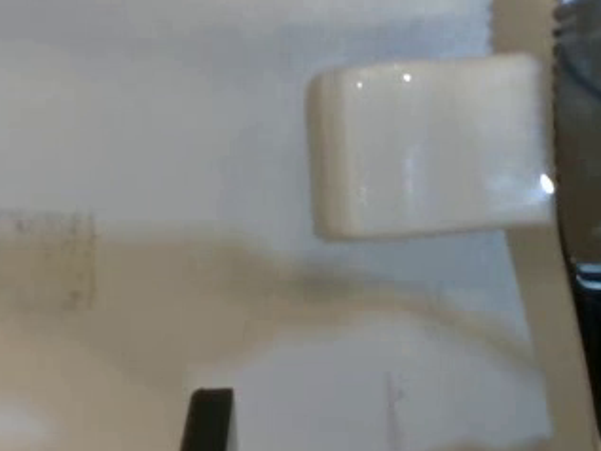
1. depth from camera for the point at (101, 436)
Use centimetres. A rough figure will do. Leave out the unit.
22
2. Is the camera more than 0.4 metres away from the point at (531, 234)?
nope
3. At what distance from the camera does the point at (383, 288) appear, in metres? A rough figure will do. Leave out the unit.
0.22
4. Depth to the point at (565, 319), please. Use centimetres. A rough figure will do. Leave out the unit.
22
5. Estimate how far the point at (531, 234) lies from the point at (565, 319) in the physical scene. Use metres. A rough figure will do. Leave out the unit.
0.02
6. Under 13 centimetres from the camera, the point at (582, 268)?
nope
